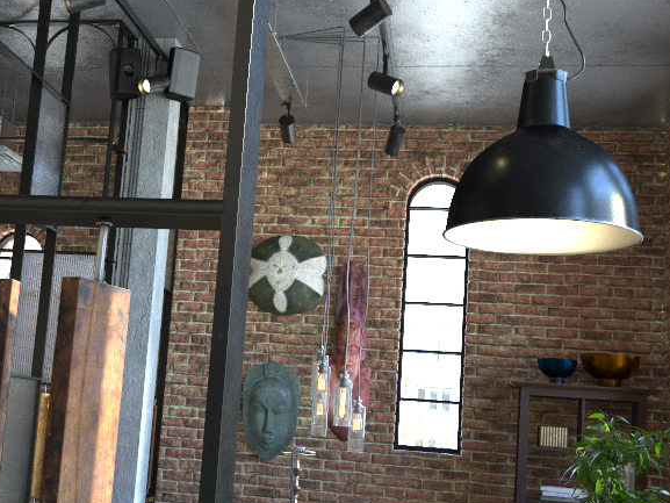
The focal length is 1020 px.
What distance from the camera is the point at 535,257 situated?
6572 mm

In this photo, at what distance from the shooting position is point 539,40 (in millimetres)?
5331

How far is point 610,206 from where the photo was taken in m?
2.71

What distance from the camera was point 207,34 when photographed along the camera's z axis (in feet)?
17.7

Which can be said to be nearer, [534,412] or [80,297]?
[80,297]

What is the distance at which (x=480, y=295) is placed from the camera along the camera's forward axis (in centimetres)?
657

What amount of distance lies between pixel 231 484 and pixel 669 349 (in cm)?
587

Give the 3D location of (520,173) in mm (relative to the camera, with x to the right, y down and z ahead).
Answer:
(475, -200, 2722)

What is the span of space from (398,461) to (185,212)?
5.96 metres

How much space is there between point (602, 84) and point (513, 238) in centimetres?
306

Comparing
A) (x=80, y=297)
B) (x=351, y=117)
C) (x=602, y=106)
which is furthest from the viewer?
(x=351, y=117)

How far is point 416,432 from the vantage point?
6580 mm

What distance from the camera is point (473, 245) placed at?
3117 millimetres

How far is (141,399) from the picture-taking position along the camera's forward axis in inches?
202

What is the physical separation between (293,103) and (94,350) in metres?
5.49

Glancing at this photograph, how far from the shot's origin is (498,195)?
8.94 feet

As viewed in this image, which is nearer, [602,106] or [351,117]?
[602,106]

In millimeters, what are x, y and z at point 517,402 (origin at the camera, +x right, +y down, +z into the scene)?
(1107, 926, 6422)

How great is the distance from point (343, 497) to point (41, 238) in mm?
2708

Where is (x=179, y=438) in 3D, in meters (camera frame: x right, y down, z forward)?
(-0.96, 1.16, 6.25)

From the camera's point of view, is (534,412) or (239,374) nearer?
(239,374)

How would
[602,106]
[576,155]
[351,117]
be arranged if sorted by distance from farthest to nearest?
[351,117] > [602,106] > [576,155]

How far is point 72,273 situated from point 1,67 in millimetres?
1736
